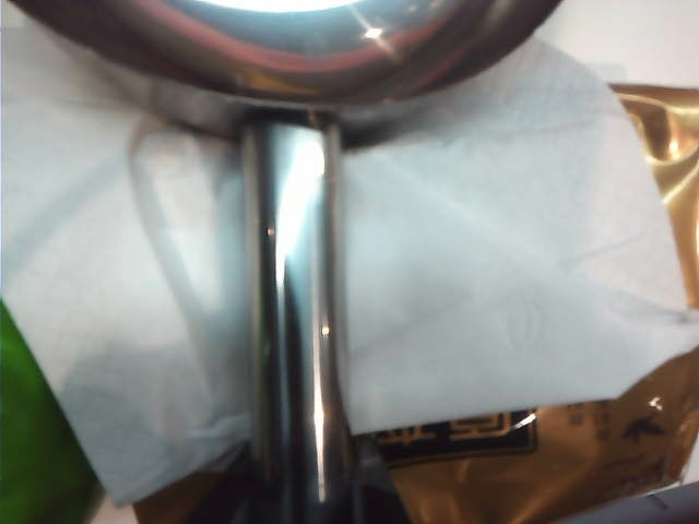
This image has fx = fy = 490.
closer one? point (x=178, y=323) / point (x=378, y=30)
point (x=378, y=30)
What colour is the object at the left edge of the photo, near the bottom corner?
Bright green
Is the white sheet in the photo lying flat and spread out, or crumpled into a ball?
It is lying spread out, with some light creases.
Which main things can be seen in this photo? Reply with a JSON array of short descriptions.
["shiny metal object with a rounded top and a long handle", "white paper-like sheet", "shiny gold packet with a black label", "green object"]
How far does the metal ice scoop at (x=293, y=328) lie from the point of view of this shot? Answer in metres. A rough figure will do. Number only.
0.10
